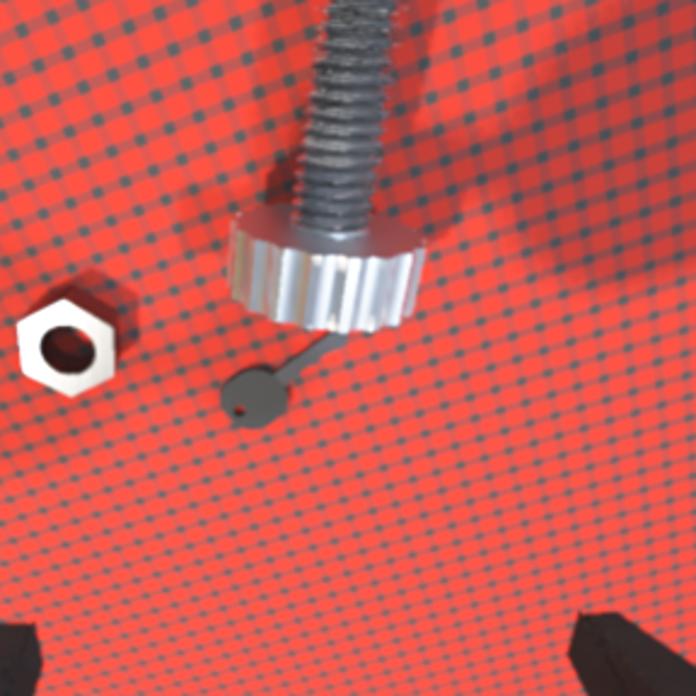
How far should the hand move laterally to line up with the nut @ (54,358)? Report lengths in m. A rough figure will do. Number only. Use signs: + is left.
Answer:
+0.07
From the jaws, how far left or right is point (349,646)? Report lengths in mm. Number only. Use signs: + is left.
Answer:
-30
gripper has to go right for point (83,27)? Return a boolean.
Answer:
False
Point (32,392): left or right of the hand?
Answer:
left
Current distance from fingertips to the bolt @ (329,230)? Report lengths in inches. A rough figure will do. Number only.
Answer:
4
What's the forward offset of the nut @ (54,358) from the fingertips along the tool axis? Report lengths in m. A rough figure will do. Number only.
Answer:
0.10
